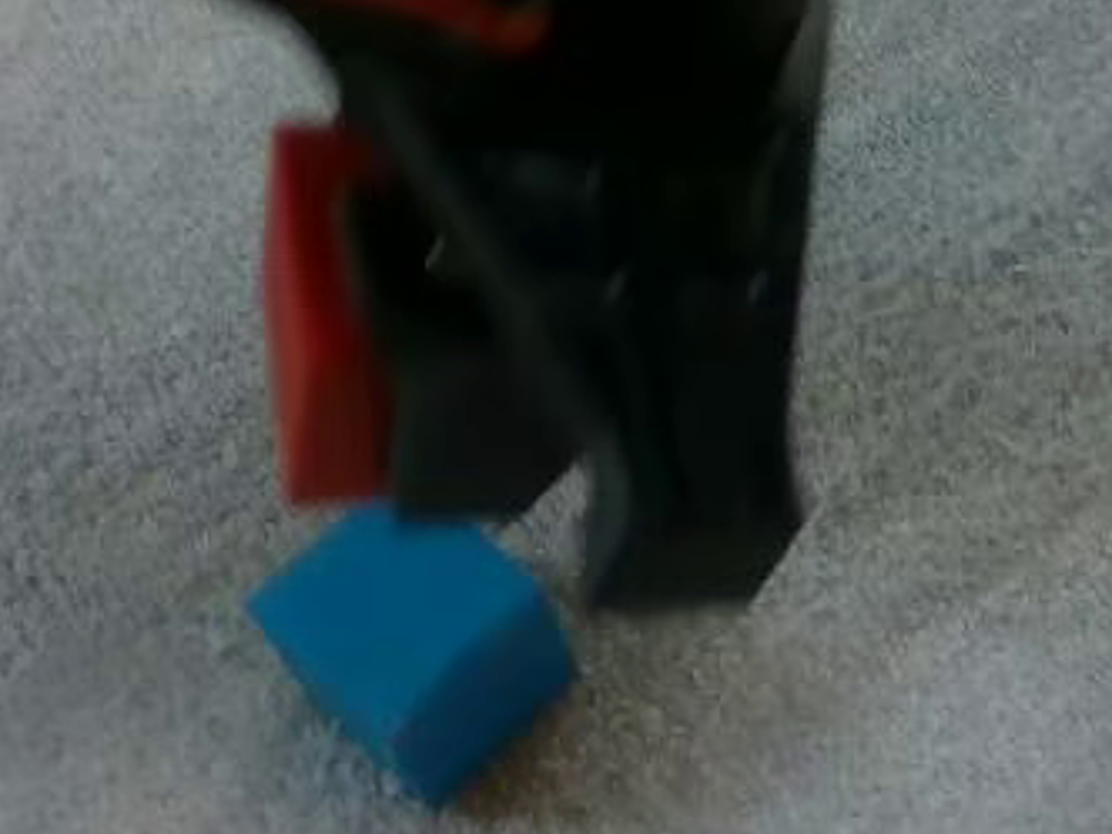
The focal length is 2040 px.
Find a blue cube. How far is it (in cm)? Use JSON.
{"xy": [410, 628], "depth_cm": 28.5}
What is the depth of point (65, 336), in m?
0.34
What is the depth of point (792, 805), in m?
0.30
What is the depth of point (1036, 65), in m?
0.37
